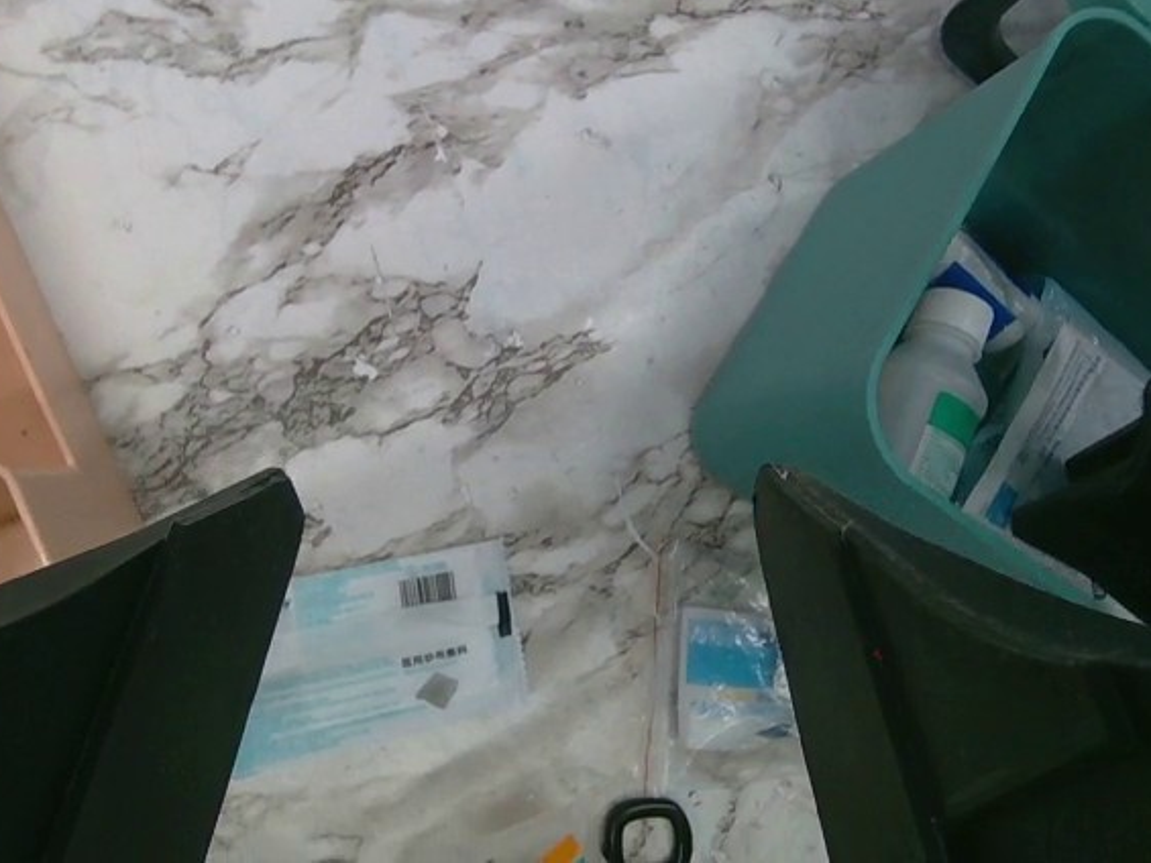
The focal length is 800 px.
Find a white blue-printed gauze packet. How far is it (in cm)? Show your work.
Location: (386, 648)
Opposite edges: (346, 570), (389, 738)
Size in pixels = √((389 - 346)² + (738 - 570)²) = 173 px
Actual size ≈ 5.8 cm
Depth = focal length × actual size / size in pixels = 800 × 5.8 / 173 = 26.8 cm
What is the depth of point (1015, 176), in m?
0.29
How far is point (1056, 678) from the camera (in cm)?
6.1
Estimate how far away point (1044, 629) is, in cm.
7.3
